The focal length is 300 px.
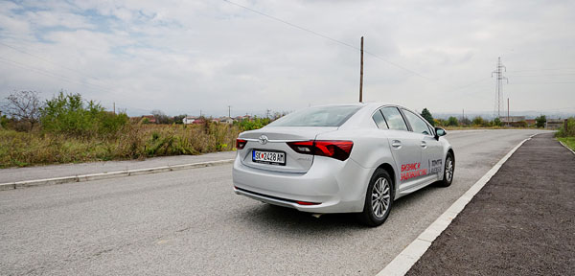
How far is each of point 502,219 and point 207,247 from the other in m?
3.62

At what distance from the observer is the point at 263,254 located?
9.64ft

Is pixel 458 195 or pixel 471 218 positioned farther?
pixel 458 195

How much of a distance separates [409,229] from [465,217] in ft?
3.14

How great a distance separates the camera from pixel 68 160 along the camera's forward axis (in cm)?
891

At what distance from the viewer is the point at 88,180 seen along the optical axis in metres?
6.89

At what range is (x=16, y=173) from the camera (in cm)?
714

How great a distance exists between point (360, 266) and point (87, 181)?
6568 millimetres

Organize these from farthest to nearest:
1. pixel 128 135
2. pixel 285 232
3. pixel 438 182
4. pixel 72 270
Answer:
pixel 128 135 > pixel 438 182 > pixel 285 232 > pixel 72 270

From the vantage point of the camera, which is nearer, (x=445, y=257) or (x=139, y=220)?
(x=445, y=257)

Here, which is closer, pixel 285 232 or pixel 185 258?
pixel 185 258

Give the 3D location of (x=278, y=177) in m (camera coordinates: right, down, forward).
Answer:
(-0.10, 0.44, 3.34)

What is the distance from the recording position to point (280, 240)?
3297mm

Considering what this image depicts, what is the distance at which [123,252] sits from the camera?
302cm

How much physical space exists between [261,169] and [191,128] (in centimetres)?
949

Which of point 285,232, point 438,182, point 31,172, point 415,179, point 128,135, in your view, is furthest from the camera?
point 128,135

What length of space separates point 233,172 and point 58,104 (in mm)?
13871

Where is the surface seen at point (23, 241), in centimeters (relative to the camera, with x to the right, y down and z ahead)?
(-287, 112, 332)

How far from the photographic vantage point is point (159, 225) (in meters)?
3.79

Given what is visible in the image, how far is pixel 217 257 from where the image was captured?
9.43 ft

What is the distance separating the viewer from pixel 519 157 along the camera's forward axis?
414 inches

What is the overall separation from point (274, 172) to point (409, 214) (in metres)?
2.07

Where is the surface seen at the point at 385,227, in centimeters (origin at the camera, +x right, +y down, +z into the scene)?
(118, 108, 367)
